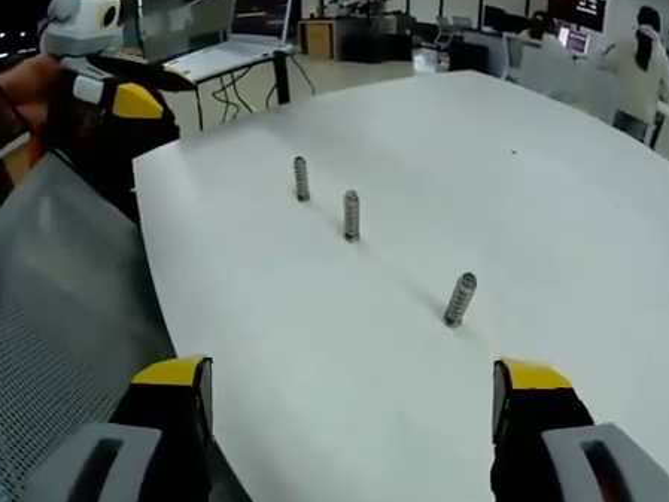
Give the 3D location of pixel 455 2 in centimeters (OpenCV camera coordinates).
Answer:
(219.8, -453.5, 413.7)

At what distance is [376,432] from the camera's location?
19.6 cm

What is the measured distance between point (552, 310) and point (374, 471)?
0.722ft

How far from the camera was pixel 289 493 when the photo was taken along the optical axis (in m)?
0.165

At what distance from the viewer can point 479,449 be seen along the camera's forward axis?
6.94 inches

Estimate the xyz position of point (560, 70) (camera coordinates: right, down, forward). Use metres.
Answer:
(0.891, -0.692, 0.848)

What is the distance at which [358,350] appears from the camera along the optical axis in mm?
247

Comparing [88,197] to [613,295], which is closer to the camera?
[613,295]

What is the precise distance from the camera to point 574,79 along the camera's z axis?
82.9cm

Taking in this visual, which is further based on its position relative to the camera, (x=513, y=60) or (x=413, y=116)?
(x=513, y=60)

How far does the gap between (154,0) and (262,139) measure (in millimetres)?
6240

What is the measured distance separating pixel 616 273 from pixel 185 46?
6442 mm

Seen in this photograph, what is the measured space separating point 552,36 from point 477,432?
2805 millimetres

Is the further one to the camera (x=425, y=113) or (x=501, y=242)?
(x=425, y=113)

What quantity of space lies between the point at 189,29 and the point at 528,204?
6366 millimetres

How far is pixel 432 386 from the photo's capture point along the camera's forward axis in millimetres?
218

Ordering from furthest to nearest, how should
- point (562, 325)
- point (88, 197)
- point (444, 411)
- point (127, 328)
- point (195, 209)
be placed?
point (195, 209) > point (88, 197) > point (127, 328) > point (562, 325) > point (444, 411)

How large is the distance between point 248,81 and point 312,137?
4.094 metres

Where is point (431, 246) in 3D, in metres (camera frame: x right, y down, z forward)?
(0.104, -0.004, 0.329)

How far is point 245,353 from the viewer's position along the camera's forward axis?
247mm

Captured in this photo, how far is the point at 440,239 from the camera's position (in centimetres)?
33.5

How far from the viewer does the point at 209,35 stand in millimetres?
4463

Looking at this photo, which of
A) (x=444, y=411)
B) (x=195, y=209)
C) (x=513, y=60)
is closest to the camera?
(x=444, y=411)
